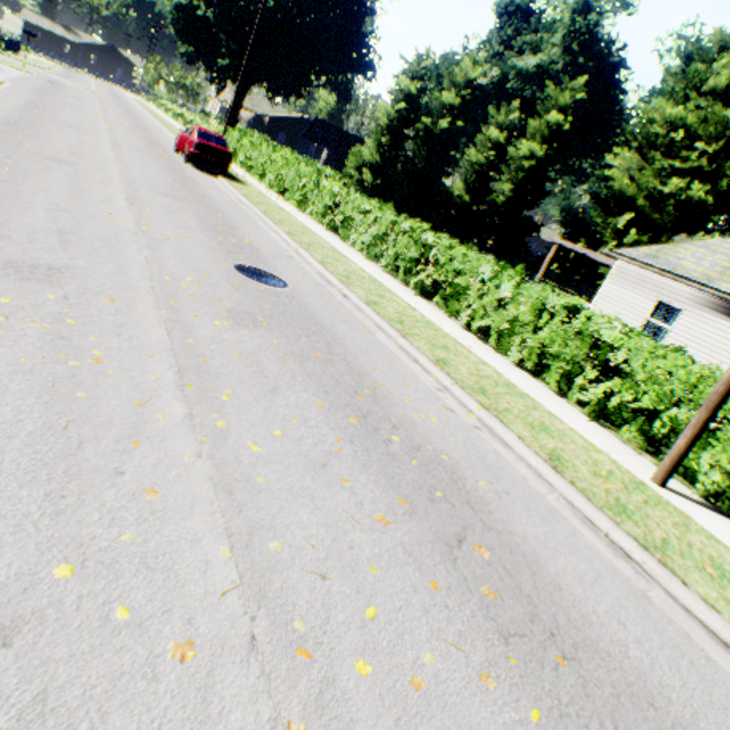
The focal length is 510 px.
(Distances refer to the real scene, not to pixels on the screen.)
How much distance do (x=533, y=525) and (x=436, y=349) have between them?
187 inches

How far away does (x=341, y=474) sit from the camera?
15.4ft

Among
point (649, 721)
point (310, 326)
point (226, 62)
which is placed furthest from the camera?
point (226, 62)

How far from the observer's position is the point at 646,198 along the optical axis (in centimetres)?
4388

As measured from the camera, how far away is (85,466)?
3.41m

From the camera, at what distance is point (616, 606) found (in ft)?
15.5

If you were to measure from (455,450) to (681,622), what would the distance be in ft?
8.35

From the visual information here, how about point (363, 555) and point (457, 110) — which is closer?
point (363, 555)

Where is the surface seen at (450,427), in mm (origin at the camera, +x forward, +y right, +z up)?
(6846, 1104, -801)

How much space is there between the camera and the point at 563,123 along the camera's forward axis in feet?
143

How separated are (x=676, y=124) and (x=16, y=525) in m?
50.9

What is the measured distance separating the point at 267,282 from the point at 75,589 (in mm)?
7443

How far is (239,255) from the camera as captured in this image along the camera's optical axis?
34.5 feet

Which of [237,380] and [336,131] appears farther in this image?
[336,131]

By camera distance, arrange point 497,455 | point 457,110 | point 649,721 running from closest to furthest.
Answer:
point 649,721 → point 497,455 → point 457,110

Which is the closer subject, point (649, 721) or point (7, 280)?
point (649, 721)

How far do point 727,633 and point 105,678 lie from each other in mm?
5195

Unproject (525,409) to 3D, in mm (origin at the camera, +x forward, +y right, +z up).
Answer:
(8536, 2579, -704)

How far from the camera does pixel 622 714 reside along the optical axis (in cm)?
359

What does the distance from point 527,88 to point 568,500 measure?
176 feet

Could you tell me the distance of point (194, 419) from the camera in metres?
4.47

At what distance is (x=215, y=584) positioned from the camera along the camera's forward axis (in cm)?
305

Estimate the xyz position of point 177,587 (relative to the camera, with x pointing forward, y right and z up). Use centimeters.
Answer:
(291, -108, -127)
